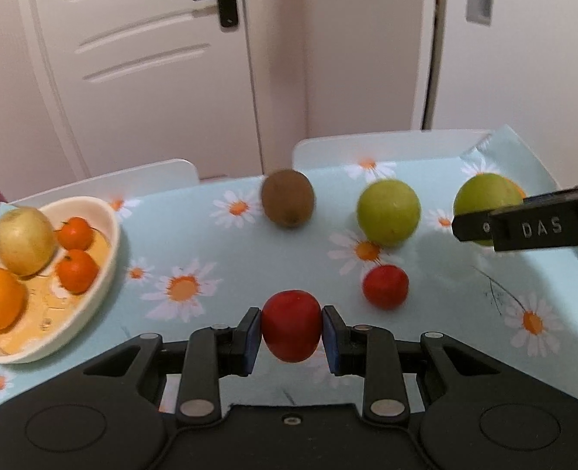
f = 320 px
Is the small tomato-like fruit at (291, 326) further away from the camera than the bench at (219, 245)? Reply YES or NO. NO
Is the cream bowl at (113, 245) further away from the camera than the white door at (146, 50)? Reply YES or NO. NO
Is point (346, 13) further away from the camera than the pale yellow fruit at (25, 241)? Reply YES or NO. YES
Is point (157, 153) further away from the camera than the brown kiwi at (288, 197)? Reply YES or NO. YES
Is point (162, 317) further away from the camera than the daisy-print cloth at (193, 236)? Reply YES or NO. NO
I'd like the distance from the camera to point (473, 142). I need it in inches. 14.2 inches
